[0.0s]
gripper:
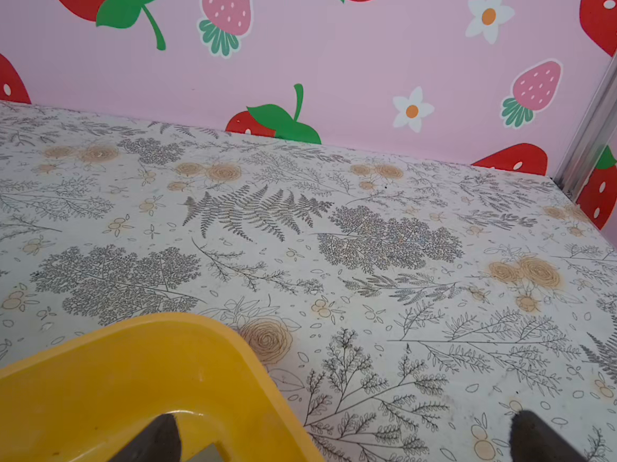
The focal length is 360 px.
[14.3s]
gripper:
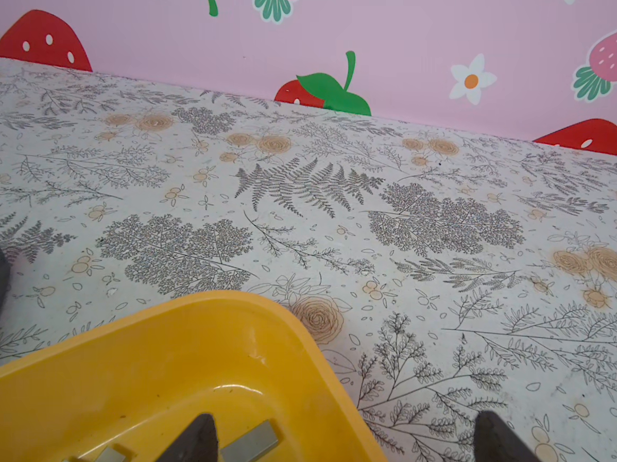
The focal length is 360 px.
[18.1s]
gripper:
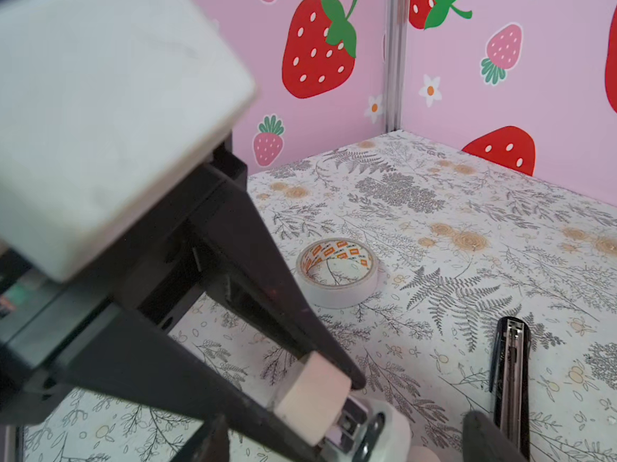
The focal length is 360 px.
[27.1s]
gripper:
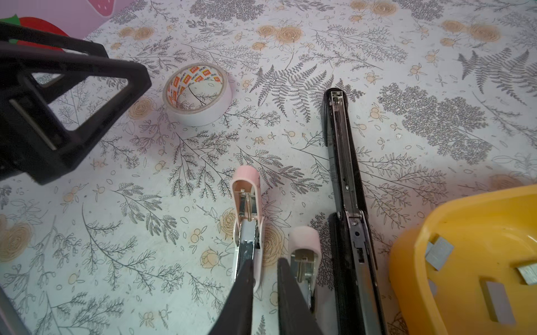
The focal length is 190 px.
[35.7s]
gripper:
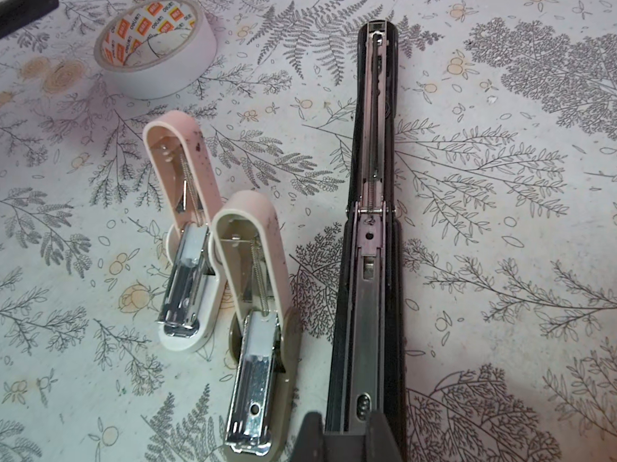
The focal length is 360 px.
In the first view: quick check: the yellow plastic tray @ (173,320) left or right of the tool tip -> Left.
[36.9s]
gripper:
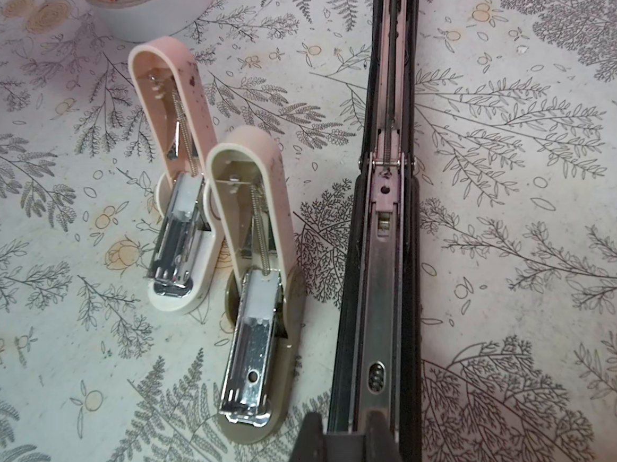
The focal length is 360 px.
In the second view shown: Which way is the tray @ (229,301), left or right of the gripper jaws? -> Left, as far as I can tell.
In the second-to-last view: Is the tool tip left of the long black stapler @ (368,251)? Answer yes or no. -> Yes.
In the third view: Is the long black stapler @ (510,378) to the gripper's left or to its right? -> My answer: right.
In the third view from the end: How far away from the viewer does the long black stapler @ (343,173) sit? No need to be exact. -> About 19 centimetres.
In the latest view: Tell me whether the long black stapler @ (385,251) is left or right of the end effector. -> Right, that's it.
